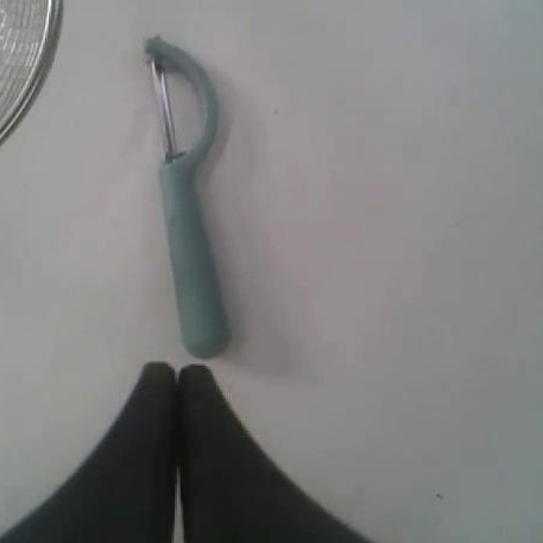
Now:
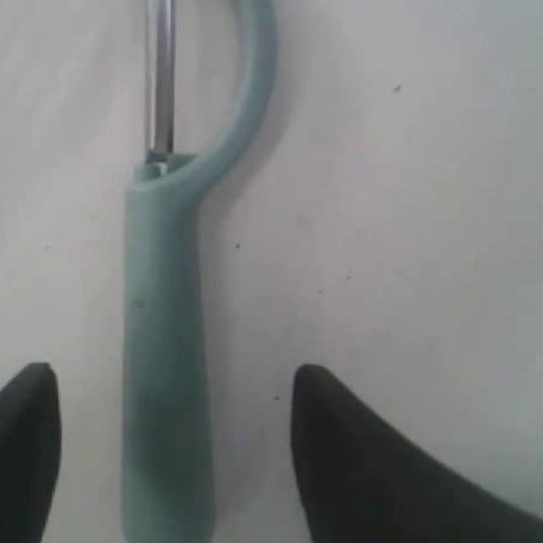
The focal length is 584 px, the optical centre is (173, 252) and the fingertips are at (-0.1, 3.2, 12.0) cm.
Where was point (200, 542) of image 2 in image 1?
[223, 342]
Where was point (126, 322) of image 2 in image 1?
[167, 233]
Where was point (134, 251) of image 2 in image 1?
[167, 198]
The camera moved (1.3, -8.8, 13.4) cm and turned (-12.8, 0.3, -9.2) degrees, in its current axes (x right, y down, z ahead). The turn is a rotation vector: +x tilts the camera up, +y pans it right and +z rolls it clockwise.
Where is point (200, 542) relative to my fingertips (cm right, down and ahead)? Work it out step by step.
In image 1: (223, 342)
Lens distortion: small
Without the rotation = (223, 342) rotated by (12.8, -0.3, 9.2) degrees = (215, 218)
Parallax in y = 218 - 542 = -324 px
Pixels from centre = 218 - 252 = -34 px
Depth = (focal length · move down - pixels from centre · move ahead) / parallax = (584 · (-8.8) - (-34) · 13.4) / (-324) = (-5139.2 - (-455.6)) / (-324) = -4683.6 / (-324) = 14.5 cm
Right of the camera = (x - centre x) · depth / focal length = (200 - 173) · 14.5 / 584 = 0.7 cm
Down from the camera = (y - centre y) · depth / focal length = (542 - 252) · 14.5 / 584 = 7.2 cm
Offset = (right, down, depth) - fingertips = (0.7, 7.2, 14.5) - (-0.1, 3.2, 12.0) = (0.8, 4.0, 2.5) cm
Between the fingers? no
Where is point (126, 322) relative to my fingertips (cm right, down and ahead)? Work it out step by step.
In image 1: (167, 233)
Lens distortion: small
Without the rotation = (167, 233) rotated by (12.8, -0.3, 9.2) degrees = (178, 99)
Parallax in y = 99 - 322 = -223 px
Pixels from centre = 99 - 252 = -153 px
Depth = (focal length · move down - pixels from centre · move ahead) / parallax = (584 · (-8.8) - (-153) · 13.4) / (-223) = (-5139.2 - (-2050.2)) / (-223) = -3089 / (-223) = 13.9 cm
Right of the camera = (x - centre x) · depth / focal length = (126 - 173) · 13.9 / 584 = -1.1 cm
Down from the camera = (y - centre y) · depth / focal length = (322 - 252) · 13.9 / 584 = 1.7 cm
Offset = (right, down, depth) - fingertips = (-1.1, 1.7, 13.9) - (-0.1, 3.2, 12.0) = (-1.0, -1.5, 1.9) cm
Between the fingers? no
